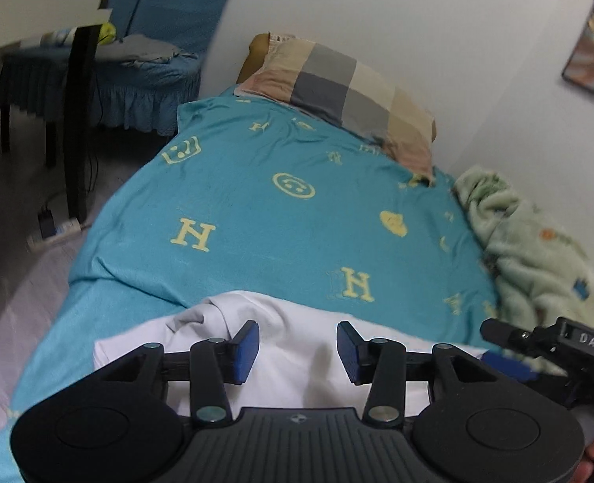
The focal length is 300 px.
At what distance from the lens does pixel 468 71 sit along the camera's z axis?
1.066 m

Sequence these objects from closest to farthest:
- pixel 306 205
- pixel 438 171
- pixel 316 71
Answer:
pixel 306 205 → pixel 316 71 → pixel 438 171

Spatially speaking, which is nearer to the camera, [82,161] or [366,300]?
[366,300]

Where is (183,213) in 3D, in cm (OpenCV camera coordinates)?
(-13.8, -3.6, 34.3)

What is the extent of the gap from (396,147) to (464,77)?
680mm

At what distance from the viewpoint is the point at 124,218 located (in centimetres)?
30.2

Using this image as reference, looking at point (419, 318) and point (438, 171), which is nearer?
point (419, 318)

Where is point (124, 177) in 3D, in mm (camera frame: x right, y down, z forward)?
(-634, -243, 937)

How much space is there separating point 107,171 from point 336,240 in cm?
95.0

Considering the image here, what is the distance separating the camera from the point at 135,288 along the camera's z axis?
0.245 metres

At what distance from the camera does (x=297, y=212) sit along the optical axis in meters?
0.441

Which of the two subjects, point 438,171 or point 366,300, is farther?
point 438,171

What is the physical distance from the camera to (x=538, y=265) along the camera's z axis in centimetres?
47.9

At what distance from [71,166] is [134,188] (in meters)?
0.459

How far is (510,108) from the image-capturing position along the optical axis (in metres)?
1.054

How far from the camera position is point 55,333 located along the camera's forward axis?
18.5cm

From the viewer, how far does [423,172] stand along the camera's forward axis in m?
0.954

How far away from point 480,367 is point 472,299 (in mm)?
548

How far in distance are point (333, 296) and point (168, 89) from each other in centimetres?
80.9

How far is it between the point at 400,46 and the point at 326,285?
1.199 meters

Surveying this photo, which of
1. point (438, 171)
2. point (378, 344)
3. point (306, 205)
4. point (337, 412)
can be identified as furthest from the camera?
point (438, 171)

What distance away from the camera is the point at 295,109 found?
823mm

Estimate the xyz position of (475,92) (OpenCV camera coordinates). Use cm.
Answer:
(87.9, -75.5, 113.0)
